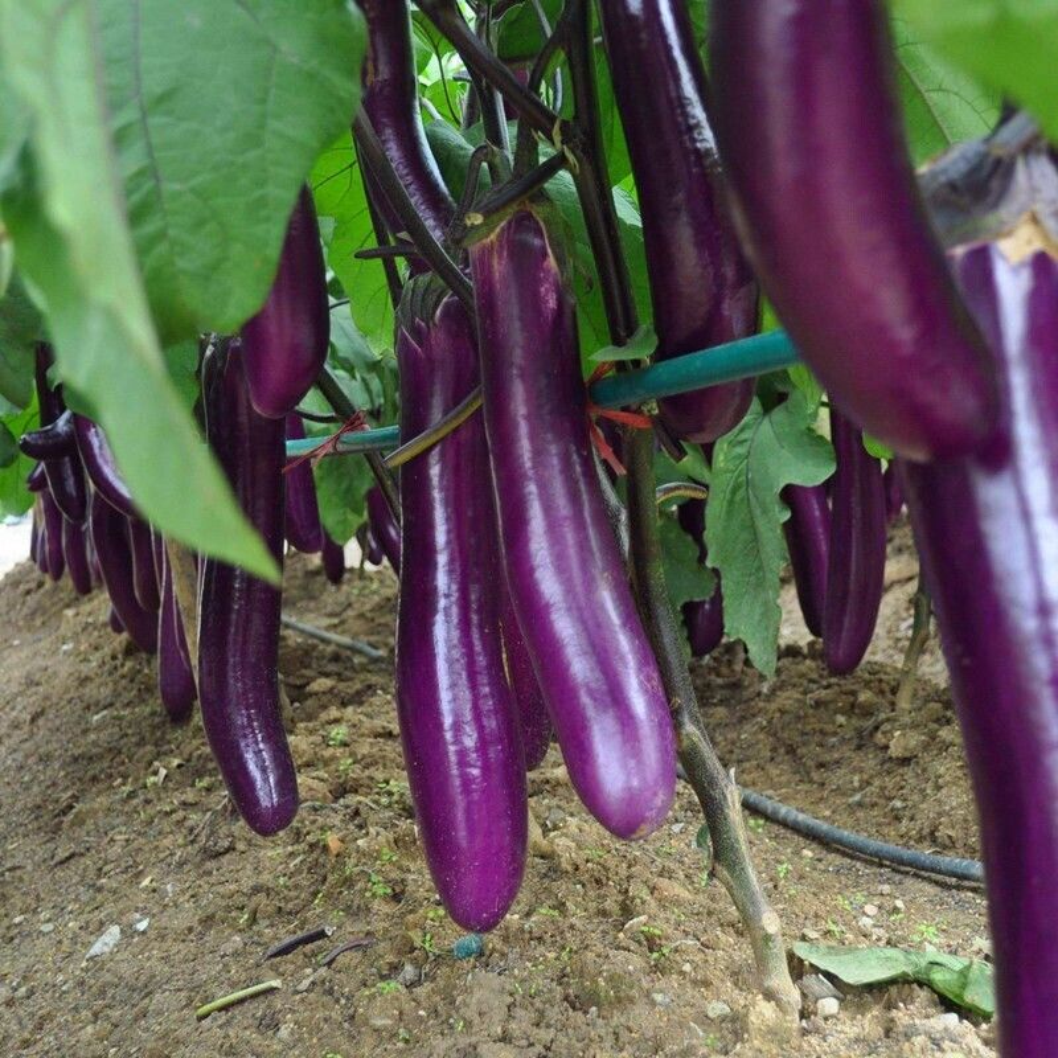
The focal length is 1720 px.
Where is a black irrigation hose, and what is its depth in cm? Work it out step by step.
Position in the image: (861, 843)
Edges: (742, 803), (983, 880)
Apparent span = √((983 - 742)² + (880 - 803)²) = 253 px
Physical span ≈ 16.7 cm
Distance = focal length · physical span / apparent span = 1720 · 16.7 / 253 = 113.5 cm
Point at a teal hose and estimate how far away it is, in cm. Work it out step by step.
Position in the image: (624, 386)
Edges: (287, 454), (795, 351)
Apparent span = √((795 - 287)² + (454 - 351)²) = 518 px
Physical span ≈ 19.3 cm
Distance = focal length · physical span / apparent span = 1720 · 19.3 / 518 = 64.1 cm
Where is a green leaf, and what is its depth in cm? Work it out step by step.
Position in the image: (758, 515)
Edges: (753, 663), (795, 390)
Apparent span = √((795 - 753)² + (663 - 390)²) = 276 px
Physical span ≈ 16.3 cm
Distance = focal length · physical span / apparent span = 1720 · 16.3 / 276 = 101.6 cm
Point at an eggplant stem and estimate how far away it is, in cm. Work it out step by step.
Position in the image: (914, 647)
Edges: (902, 709), (921, 574)
Apparent span = √((921 - 902)² + (709 - 574)²) = 136 px
Physical span ≈ 10.4 cm
Distance = focal length · physical span / apparent span = 1720 · 10.4 / 136 = 131.5 cm
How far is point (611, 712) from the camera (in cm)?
59.4
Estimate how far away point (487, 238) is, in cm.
65.0
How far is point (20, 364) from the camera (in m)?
0.713
